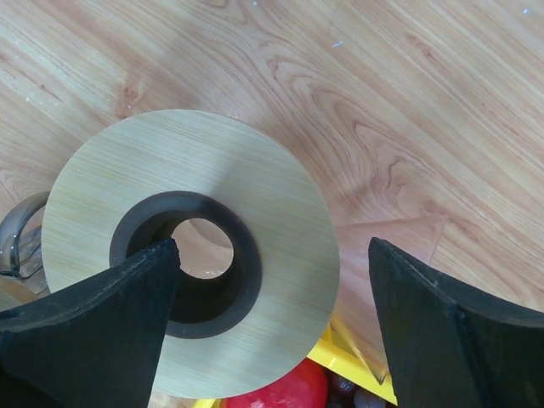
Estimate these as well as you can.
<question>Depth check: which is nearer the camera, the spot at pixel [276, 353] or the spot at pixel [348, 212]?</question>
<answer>The spot at pixel [276, 353]</answer>
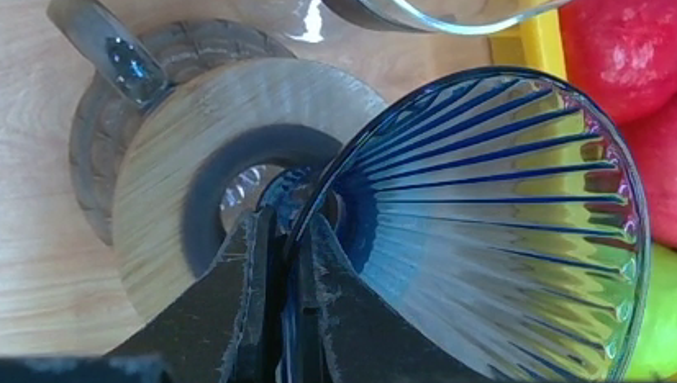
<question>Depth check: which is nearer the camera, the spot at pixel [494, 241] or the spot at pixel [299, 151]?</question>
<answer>The spot at pixel [494, 241]</answer>
